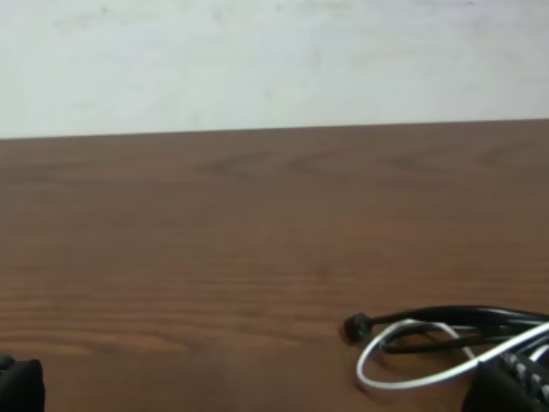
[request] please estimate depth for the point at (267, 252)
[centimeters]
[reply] It's about 39.8 cm away.
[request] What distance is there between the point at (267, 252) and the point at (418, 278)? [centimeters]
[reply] Looks like 11.6 cm.
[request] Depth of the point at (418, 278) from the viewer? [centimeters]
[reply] About 36.9 cm from the camera.
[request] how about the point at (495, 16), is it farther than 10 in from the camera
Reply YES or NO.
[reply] YES.
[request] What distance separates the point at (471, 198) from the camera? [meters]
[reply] The point at (471, 198) sits about 0.463 m away.
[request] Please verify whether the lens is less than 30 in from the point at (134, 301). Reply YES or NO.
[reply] YES.
